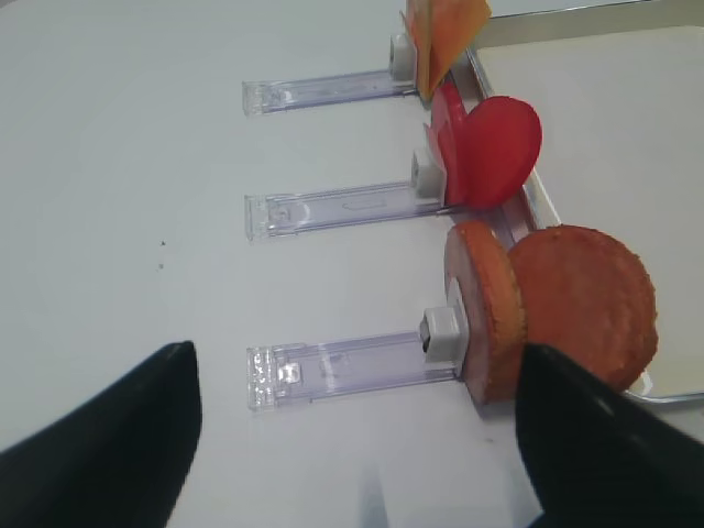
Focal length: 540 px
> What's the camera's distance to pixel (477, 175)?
370 millimeters
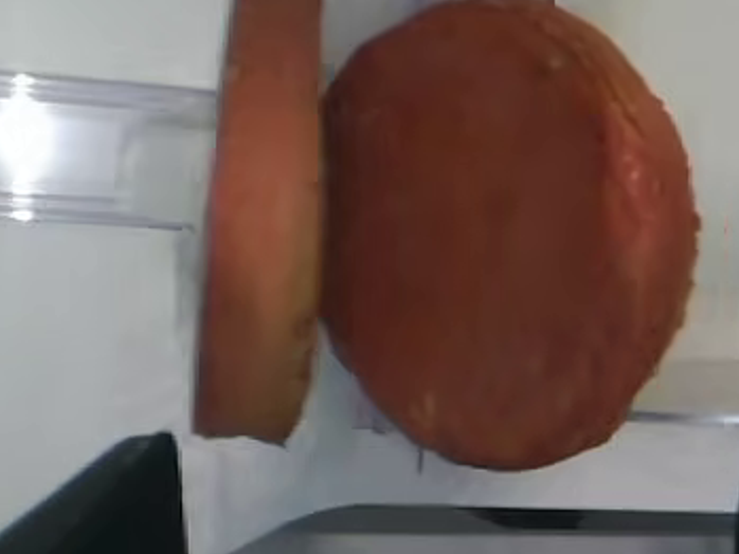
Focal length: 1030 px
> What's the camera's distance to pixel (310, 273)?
164 millimeters
